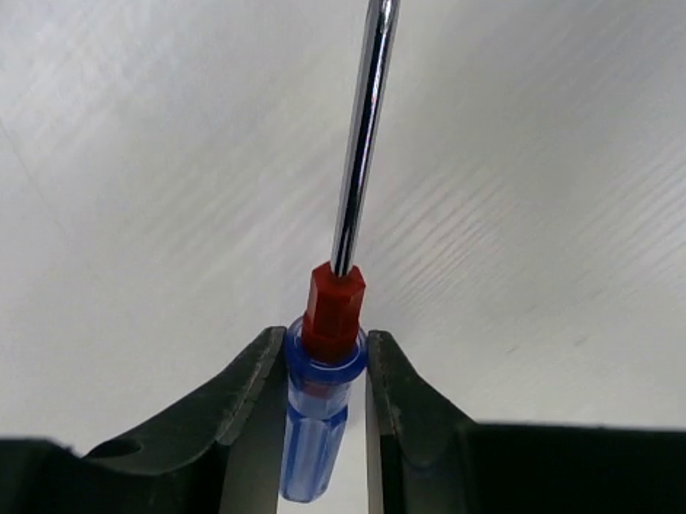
**Question:** How far into the scene is pixel (271, 293), counting from the camera? No need to be exact.
**Answer:** 18 centimetres

**Question:** How far into the scene is pixel (45, 374), counting from the camera? No need to be exact.
**Answer:** 19 centimetres

**Question:** How far into the scene is pixel (399, 224), counting from the camera? No need to be exact.
**Answer:** 17 centimetres

**Question:** How far into the scene is pixel (137, 303), counting from the camera? No need to be exact.
**Answer:** 18 centimetres

